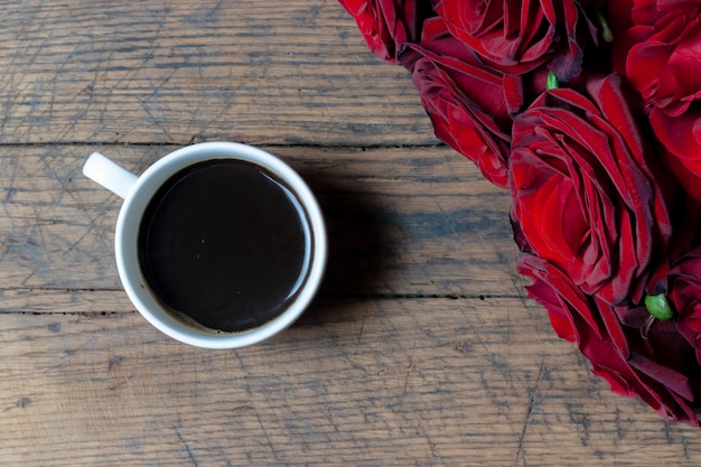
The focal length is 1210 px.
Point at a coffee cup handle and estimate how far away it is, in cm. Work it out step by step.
Position in the image: (109, 175)
Edges: (86, 160), (131, 188)
Span in pixels = √((131 - 86)² + (188 - 160)²) = 53 px
Physical span ≈ 2.3 cm
Depth = focal length · physical span / span in pixels = 1210 · 2.3 / 53 = 52.5 cm
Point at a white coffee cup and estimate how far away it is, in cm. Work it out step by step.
Position in the image: (137, 209)
Edges: (83, 171), (311, 297)
Span in pixels = √((311 - 83)² + (297 - 171)²) = 260 px
Physical span ≈ 11.2 cm
Depth = focal length · physical span / span in pixels = 1210 · 11.2 / 260 = 52.1 cm
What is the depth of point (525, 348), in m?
0.55
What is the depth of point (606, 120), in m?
0.40
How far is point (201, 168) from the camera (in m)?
0.53
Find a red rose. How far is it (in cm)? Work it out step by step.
Position in the image: (588, 192)
Edges: (557, 91), (624, 301)
Span in pixels = √((624 - 557)² + (301 - 91)²) = 220 px
Physical span ≈ 7.4 cm
Depth = focal length · physical span / span in pixels = 1210 · 7.4 / 220 = 40.7 cm
